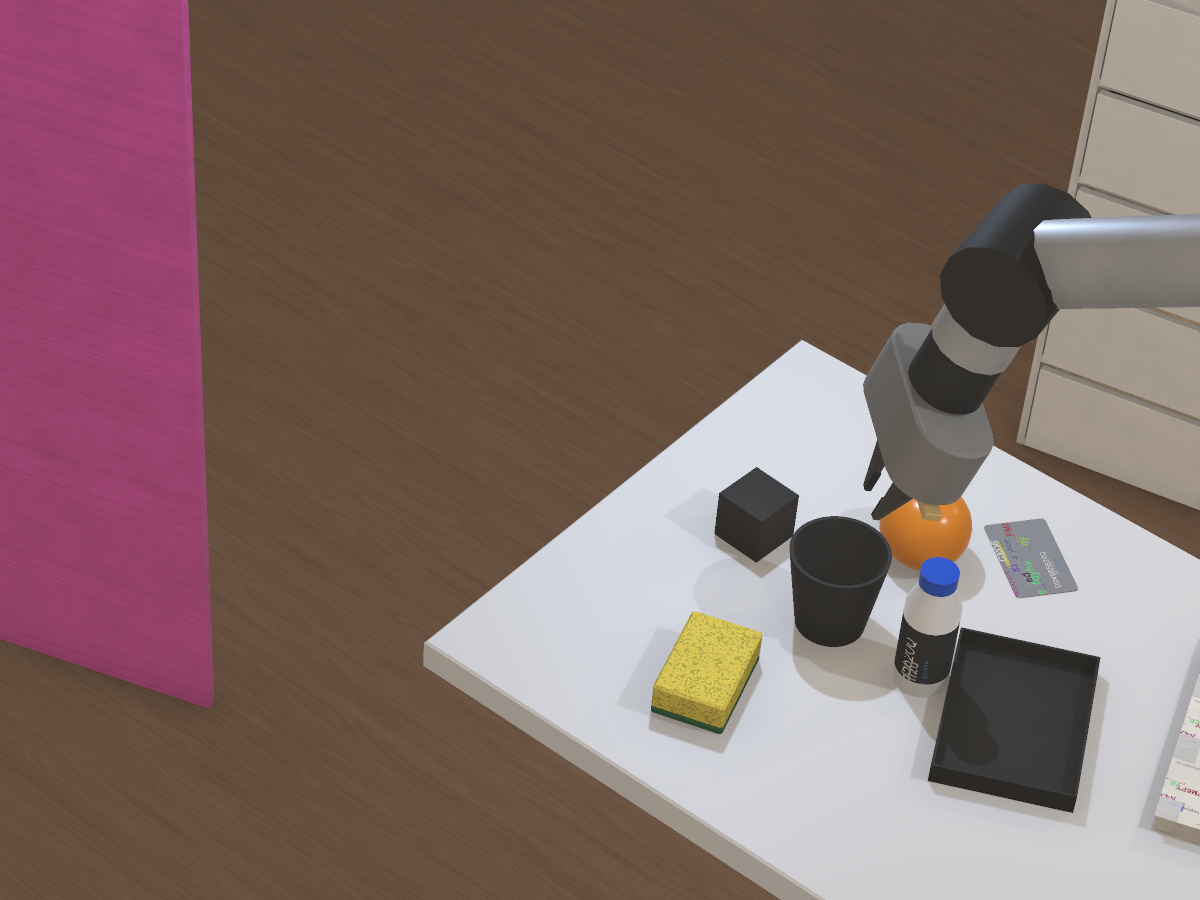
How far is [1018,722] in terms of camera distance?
236.1cm

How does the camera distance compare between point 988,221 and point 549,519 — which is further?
point 549,519

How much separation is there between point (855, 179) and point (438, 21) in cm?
70.2

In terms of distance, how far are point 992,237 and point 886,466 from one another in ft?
0.603

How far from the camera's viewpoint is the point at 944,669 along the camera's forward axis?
2365 mm

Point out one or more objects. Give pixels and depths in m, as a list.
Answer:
- cup (836, 578): 2.441 m
- cube (756, 514): 2.454 m

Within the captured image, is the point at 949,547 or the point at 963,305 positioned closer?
the point at 963,305

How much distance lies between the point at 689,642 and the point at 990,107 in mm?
2307

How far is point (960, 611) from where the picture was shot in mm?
2333

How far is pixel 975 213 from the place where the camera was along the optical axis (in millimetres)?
4325

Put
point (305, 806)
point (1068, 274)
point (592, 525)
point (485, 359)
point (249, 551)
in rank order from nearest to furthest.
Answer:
point (1068, 274), point (592, 525), point (305, 806), point (249, 551), point (485, 359)

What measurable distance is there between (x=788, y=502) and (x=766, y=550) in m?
0.045

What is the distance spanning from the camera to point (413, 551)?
3751 millimetres

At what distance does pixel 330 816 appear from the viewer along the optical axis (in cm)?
342.9

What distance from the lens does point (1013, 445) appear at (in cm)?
396.3

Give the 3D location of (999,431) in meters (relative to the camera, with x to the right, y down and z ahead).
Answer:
(0.523, -0.024, 3.982)

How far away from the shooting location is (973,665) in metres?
2.404

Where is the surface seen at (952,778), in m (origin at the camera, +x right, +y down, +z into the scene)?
(0.267, 0.249, 2.306)
